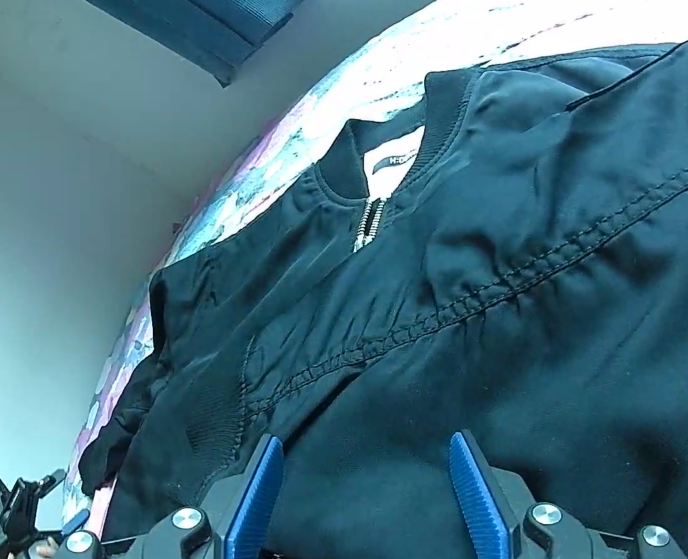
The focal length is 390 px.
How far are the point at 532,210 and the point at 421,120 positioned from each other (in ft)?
0.489

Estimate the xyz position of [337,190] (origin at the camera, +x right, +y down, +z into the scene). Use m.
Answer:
(-0.005, -0.063, 0.270)

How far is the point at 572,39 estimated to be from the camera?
0.579ft

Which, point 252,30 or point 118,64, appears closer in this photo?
point 252,30

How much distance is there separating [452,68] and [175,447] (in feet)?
1.117

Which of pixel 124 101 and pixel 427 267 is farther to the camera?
pixel 124 101

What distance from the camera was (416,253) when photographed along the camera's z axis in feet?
0.542

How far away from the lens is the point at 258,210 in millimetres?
438

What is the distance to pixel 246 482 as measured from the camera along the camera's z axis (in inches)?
3.43

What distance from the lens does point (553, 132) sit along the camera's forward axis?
0.447 ft

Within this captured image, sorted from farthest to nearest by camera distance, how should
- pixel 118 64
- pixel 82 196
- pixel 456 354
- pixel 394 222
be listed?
1. pixel 82 196
2. pixel 118 64
3. pixel 394 222
4. pixel 456 354

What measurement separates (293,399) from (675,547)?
15.9 cm

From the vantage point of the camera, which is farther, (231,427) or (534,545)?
(231,427)

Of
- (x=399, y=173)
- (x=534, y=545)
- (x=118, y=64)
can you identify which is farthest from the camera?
(x=118, y=64)

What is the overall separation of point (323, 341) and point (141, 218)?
120.4 cm

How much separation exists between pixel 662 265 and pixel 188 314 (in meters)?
0.354

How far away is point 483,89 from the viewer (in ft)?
0.641

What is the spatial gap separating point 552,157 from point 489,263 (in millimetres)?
51

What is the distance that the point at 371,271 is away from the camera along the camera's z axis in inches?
7.19

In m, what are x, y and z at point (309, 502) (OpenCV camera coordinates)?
(-0.014, 0.082, 0.129)

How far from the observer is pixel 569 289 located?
10.4cm

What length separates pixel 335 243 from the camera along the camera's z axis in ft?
0.767

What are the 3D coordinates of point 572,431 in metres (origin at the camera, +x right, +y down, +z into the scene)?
(0.059, 0.038, 0.083)
